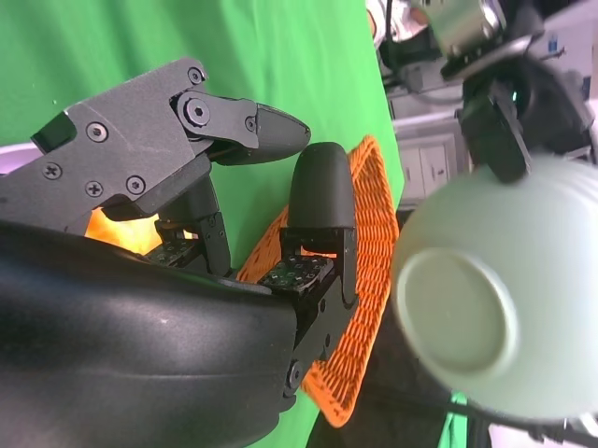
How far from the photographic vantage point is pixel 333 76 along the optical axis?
0.553 metres

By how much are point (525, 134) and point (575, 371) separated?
0.162 m

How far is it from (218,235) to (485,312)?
0.620 ft

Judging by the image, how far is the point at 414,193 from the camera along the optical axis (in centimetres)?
256.3

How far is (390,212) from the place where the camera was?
517 mm

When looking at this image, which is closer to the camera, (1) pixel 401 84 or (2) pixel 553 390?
(2) pixel 553 390

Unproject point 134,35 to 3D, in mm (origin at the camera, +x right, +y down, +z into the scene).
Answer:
(-120, -133, 255)

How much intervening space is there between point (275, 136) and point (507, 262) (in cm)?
18.4

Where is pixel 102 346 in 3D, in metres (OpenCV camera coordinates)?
(-0.036, 0.022, 0.064)

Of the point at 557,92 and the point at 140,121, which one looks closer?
the point at 140,121

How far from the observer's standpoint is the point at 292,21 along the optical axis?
18.10 inches

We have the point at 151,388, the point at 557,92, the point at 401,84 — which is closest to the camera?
the point at 151,388

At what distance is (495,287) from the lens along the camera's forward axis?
0.235 metres

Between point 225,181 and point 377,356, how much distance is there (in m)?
0.797

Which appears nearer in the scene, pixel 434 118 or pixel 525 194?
pixel 525 194

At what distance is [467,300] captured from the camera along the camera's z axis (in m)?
0.256

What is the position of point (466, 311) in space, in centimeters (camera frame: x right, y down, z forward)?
(11.7, 6.3, 25.9)

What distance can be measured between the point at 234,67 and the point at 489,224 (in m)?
0.268

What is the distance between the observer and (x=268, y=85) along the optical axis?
0.404m

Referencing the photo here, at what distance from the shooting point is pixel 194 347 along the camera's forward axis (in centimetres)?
7.8

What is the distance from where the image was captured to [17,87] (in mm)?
193

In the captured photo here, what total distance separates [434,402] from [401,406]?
0.080 meters

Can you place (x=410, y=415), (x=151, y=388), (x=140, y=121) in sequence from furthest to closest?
(x=410, y=415), (x=140, y=121), (x=151, y=388)
